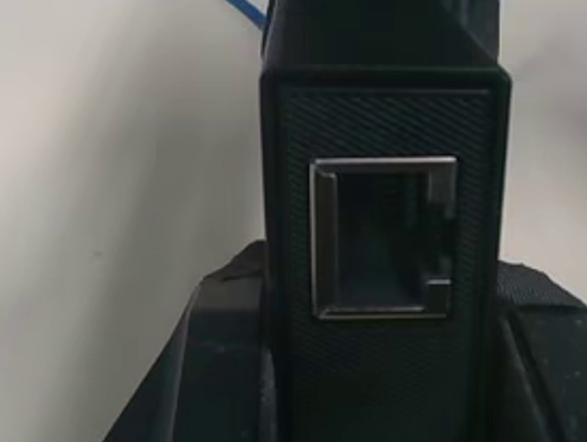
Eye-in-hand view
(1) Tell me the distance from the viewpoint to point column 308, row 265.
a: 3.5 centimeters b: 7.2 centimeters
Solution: b
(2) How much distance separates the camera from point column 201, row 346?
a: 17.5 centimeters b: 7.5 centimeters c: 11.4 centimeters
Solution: b
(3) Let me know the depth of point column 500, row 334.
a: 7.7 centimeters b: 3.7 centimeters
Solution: a
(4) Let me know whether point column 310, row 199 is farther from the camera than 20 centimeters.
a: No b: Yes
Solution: a
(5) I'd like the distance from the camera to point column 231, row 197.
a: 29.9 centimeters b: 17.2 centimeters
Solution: a
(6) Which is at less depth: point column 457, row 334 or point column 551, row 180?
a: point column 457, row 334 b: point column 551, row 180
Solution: a
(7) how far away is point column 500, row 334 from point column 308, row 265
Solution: 1.9 centimeters
